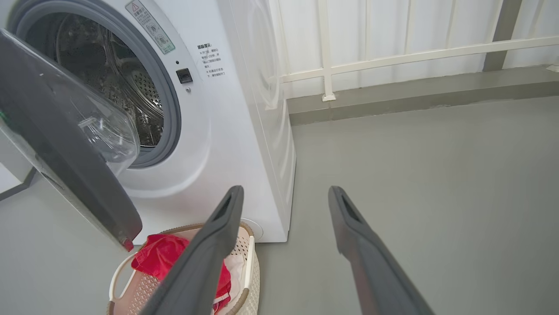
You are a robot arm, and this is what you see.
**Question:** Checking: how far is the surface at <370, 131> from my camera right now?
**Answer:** 1.093 meters.

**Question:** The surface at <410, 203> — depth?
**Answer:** 0.679 meters.

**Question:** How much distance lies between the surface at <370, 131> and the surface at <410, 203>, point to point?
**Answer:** 0.524 meters.

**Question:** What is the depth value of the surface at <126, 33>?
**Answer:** 0.348 meters.

